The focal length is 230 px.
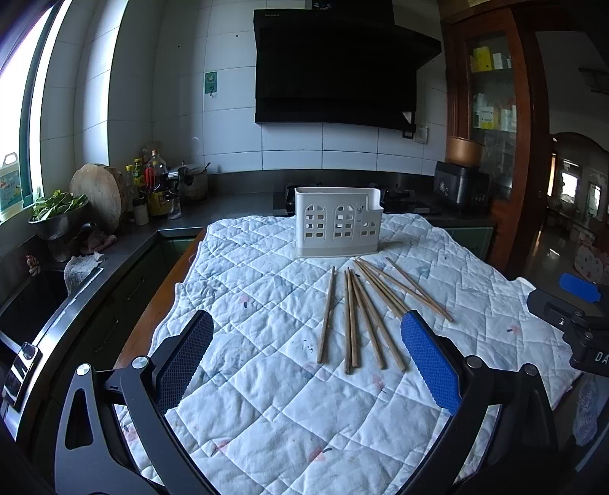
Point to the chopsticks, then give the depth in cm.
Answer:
(362, 315), 34.0 cm

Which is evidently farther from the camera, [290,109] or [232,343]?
[290,109]

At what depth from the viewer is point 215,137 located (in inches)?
43.35

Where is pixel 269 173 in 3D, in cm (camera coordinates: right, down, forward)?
(-20.0, -38.7, 120.5)

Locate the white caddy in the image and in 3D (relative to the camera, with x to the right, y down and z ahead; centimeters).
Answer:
[337, 227], at (6.5, -4.0, 49.3)

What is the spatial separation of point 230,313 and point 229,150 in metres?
1.056

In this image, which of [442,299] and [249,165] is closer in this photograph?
[442,299]

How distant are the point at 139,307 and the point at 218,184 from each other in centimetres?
79.7

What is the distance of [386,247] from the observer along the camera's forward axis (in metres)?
0.565

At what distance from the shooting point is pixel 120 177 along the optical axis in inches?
24.23

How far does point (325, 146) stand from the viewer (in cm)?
120.5

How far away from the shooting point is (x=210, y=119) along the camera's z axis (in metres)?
1.053

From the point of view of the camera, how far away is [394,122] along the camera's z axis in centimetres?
112.2

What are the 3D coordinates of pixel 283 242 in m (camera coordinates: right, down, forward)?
(-0.058, -0.010, 0.584)

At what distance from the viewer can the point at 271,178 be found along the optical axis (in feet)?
3.989

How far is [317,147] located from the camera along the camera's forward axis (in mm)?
1202

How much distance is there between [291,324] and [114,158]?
3.353ft

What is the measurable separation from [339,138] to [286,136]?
11.43 inches

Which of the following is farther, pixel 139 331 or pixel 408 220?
pixel 408 220

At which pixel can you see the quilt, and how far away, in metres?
(266,399), 0.213 metres
